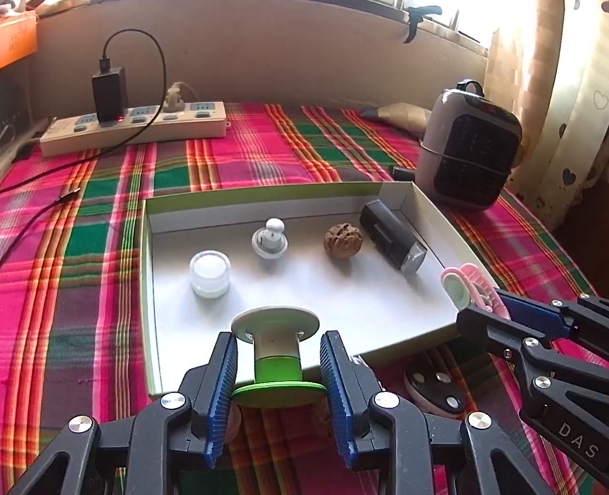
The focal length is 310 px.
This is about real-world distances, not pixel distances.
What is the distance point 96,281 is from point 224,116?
10.21 inches

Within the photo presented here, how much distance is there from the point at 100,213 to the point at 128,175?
65 mm

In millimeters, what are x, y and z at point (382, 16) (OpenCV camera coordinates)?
(151, -417, 444)

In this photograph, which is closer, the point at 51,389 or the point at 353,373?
the point at 353,373

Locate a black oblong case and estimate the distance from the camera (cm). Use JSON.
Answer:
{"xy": [392, 237], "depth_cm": 24.1}

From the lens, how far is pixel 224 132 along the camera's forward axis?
365mm

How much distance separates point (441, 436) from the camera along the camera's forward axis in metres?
0.067

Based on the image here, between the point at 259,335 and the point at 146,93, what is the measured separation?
1.650 feet

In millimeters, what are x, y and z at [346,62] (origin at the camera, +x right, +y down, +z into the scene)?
(82, -332, 494)

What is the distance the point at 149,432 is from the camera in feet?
0.195

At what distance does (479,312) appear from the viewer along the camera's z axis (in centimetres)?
14.0

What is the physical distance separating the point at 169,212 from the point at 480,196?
0.324 meters

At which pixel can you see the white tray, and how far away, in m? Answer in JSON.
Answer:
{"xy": [425, 214], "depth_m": 0.276}

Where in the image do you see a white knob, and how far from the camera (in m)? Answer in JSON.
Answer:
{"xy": [271, 240], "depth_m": 0.217}

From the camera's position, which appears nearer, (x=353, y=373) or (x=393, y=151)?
(x=353, y=373)

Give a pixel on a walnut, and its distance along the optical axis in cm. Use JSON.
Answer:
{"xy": [344, 240], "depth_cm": 22.8}

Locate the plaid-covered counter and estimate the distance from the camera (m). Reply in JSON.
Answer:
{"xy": [74, 271], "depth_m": 0.186}

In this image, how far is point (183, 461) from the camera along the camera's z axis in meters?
0.061

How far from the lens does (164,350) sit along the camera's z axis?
162mm

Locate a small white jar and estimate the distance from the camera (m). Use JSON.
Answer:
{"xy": [210, 274], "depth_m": 0.188}

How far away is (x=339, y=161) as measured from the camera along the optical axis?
371 mm

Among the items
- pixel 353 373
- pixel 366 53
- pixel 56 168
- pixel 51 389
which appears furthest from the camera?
pixel 366 53

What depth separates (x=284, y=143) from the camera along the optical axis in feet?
1.252
